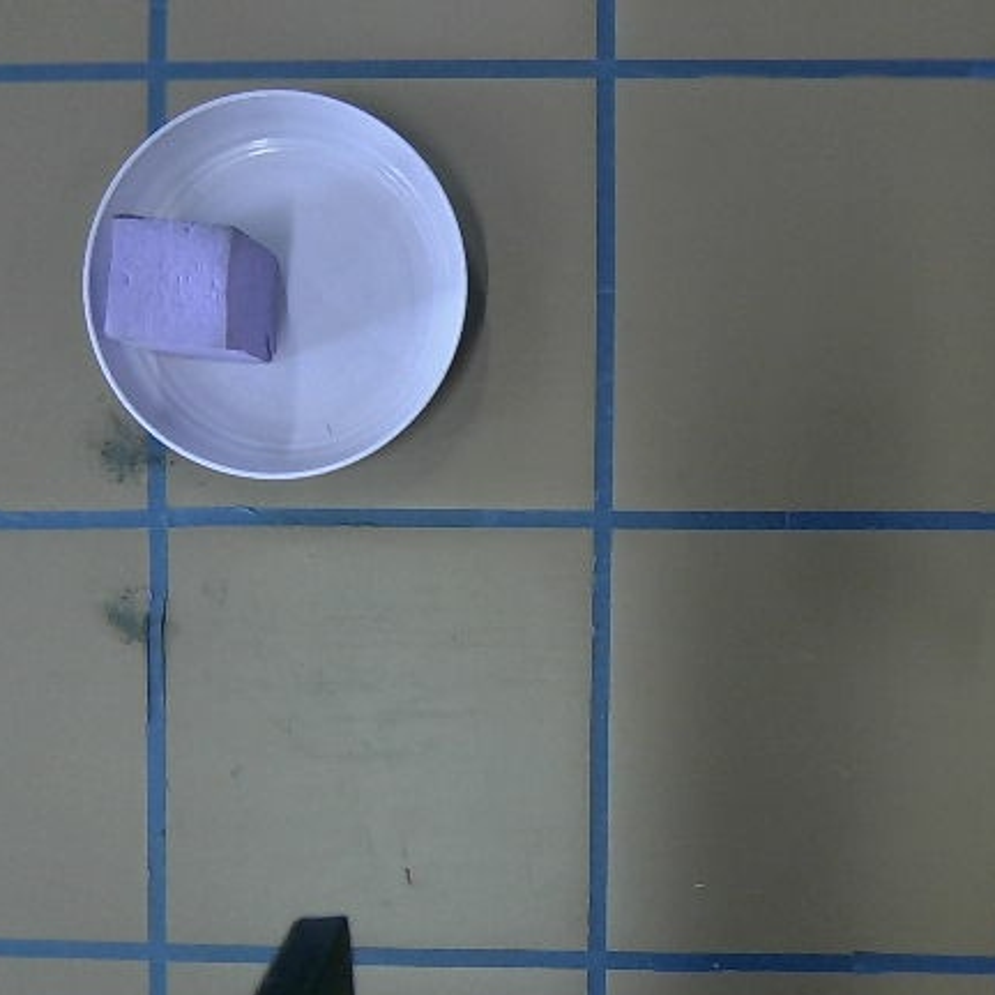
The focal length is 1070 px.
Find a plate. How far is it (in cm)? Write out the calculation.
Pixel: (300, 171)
Edge pixels: (275, 90), (275, 477)
Size in the image = 477 − 90 = 387 px
True size ≈ 19.8 cm
Depth = focal length × true size / size in the image = 1070 × 19.8 / 387 = 54.7 cm
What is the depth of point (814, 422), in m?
0.564
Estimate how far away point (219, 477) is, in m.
0.573
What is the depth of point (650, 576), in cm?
56.8
